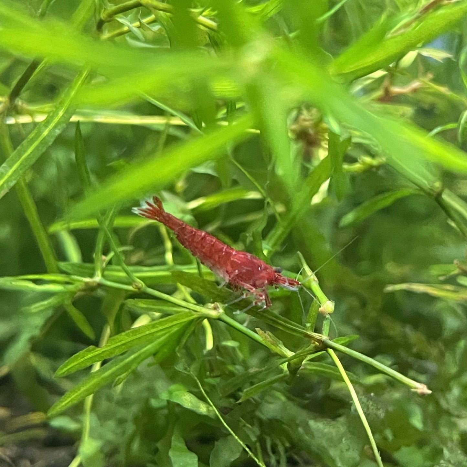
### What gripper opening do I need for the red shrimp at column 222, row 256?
0.4 cm.

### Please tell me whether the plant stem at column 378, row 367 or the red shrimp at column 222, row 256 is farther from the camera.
The red shrimp.

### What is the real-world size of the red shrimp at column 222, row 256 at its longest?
2.5 cm.

